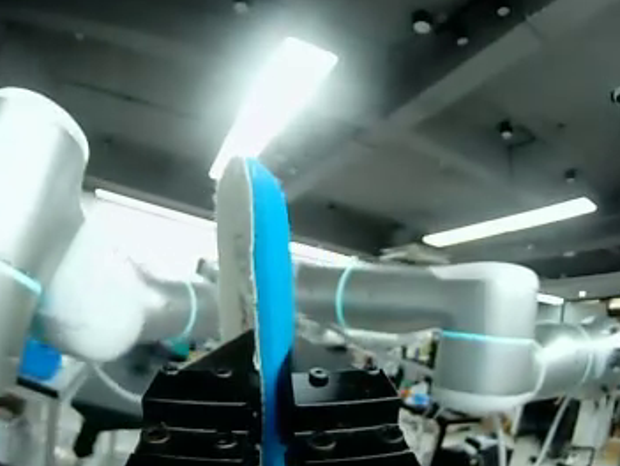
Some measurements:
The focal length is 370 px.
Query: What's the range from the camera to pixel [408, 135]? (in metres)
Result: 3.523
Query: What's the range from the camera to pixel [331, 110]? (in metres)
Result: 3.716
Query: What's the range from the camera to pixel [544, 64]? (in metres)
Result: 2.467
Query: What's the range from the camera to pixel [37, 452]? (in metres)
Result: 1.199
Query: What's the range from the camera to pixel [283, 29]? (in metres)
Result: 2.746
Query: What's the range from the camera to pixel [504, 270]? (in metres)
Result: 0.407
